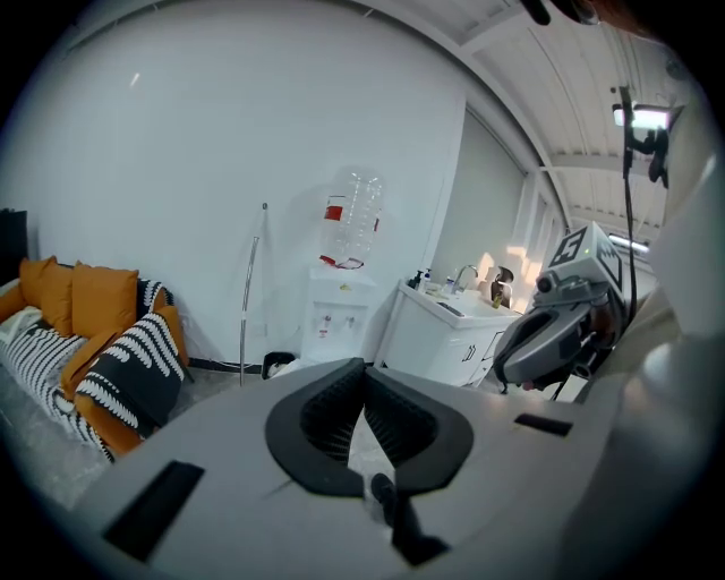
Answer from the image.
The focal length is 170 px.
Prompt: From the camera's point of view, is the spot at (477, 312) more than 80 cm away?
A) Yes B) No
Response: A

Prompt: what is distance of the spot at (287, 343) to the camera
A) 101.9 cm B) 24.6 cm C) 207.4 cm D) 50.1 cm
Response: A

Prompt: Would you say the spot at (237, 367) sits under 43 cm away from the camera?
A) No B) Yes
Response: A

